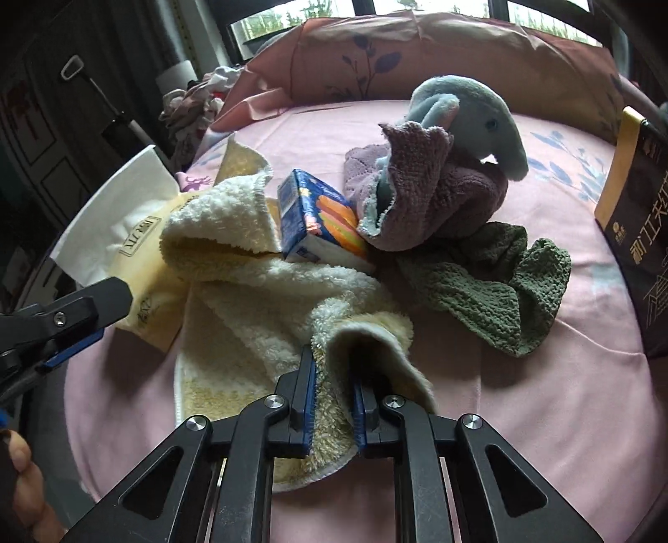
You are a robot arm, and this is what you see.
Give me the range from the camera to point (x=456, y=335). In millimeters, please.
I'd estimate 120 mm.

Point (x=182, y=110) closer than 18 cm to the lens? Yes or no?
No

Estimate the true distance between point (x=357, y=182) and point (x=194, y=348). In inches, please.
~7 in

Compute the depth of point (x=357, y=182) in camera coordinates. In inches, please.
Point (x=357, y=182) sits about 8 in away.

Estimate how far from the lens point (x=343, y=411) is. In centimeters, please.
9 cm.

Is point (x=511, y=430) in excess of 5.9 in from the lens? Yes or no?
No

